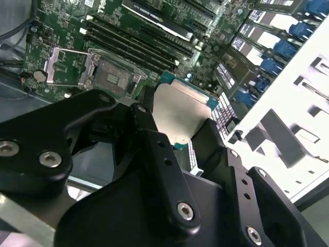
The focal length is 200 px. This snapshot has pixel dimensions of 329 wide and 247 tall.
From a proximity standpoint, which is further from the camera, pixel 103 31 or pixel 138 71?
pixel 138 71

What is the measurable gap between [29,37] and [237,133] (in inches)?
13.21

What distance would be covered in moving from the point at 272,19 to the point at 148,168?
32.7cm

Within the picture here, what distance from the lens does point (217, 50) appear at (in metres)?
0.319

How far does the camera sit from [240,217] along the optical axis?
0.071 m

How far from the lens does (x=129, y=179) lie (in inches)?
2.90

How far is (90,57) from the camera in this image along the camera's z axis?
32.0 cm

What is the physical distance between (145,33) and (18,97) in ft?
0.787

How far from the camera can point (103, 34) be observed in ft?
1.014

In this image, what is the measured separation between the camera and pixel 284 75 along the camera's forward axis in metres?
0.185

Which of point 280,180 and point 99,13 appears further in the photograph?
point 280,180

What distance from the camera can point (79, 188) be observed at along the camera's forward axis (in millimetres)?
275

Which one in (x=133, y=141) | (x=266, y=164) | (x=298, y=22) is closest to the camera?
(x=133, y=141)

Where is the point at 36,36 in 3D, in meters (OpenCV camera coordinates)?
(-0.199, -0.135, 0.315)

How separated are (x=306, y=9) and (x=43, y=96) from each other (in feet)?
1.323

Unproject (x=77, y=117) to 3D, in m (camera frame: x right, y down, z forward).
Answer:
(-0.035, -0.002, 0.082)

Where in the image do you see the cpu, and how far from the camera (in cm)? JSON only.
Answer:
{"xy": [180, 108], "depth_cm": 14.4}

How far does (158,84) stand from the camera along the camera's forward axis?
0.444ft
